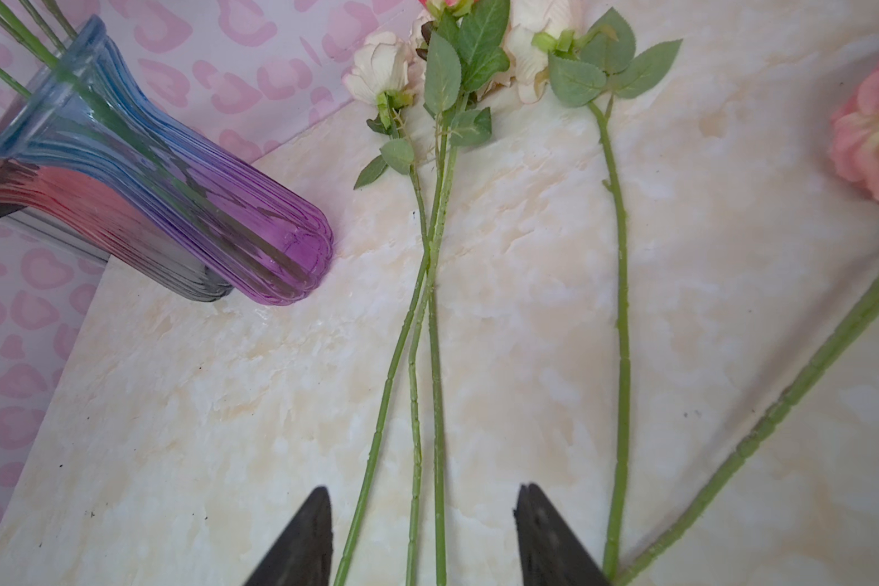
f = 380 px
Input: In the eye-in-hand camera, how far vertically is the thick green stem at 612,183 from the gripper's approach line (millimetres)?
Output: Approximately 36 mm up.
Input: Teleop question: on the wrist feed, do I drive up or down to aim at the cream-budded rose at 382,58?
Output: The answer is up.
Input: Please say distance from gripper finger tip until the vase at 88,127. I need it in millimetres.
Output: roughly 272 mm
Input: i need the depth for the cream-budded rose at 382,58
I need it in millimetres.
Output: Somewhere near 375 mm.
Input: How far must I push the gripper forward so the fingertips line up with the thick green stem at 612,183 (millimetres)?
Output: 192 mm from the fingertips.
Input: Relative to my fingertips, how far to the side is the cream-budded rose at 382,58 (millimetres)?
Output: For the cream-budded rose at 382,58: 34 mm to the left.
Input: need to line the fingers up with the thick green stem at 612,183, which way, left or right?
Output: Going by the photo, right.
